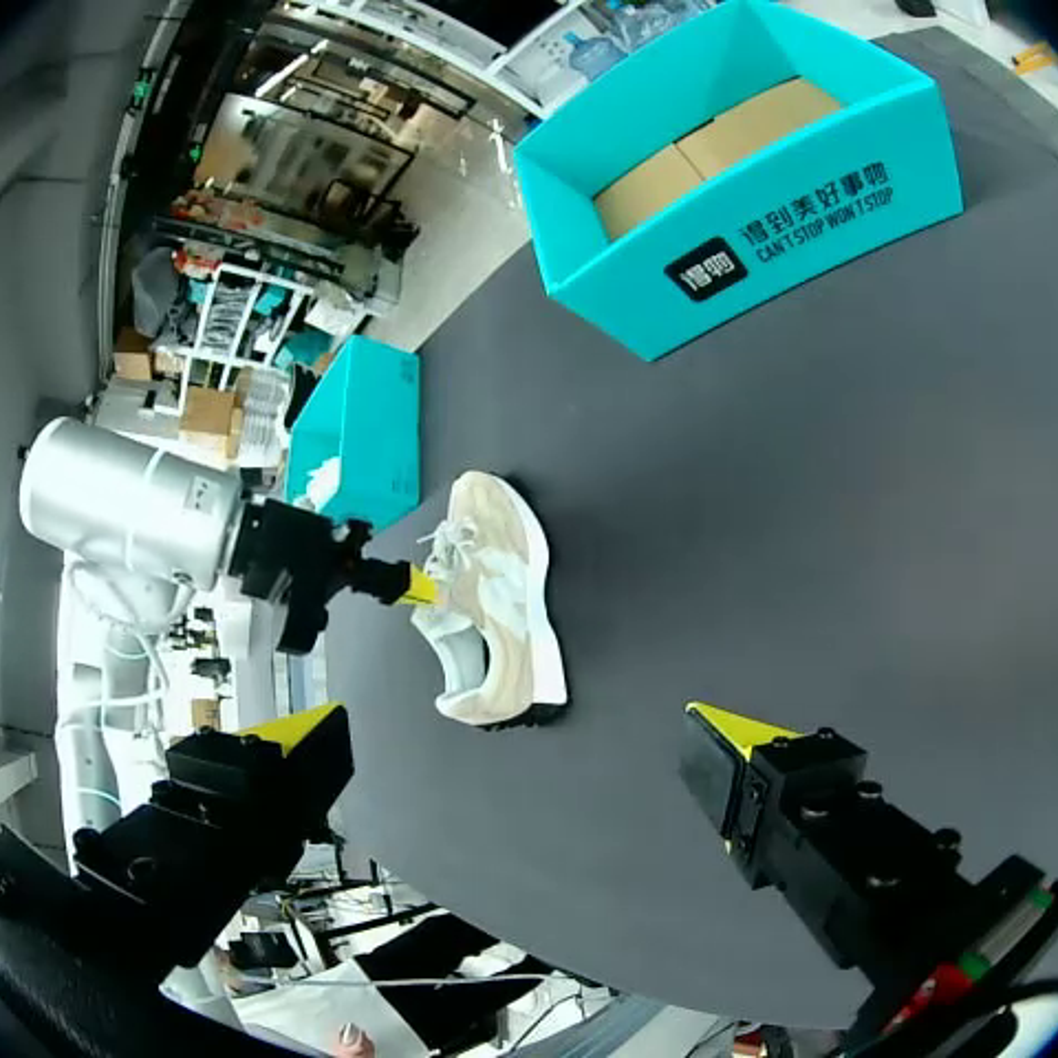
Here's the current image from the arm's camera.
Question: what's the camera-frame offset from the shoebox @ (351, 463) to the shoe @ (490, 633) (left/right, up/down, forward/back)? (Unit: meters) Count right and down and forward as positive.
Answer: 0.220, 0.201, -0.224

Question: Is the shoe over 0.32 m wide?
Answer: no

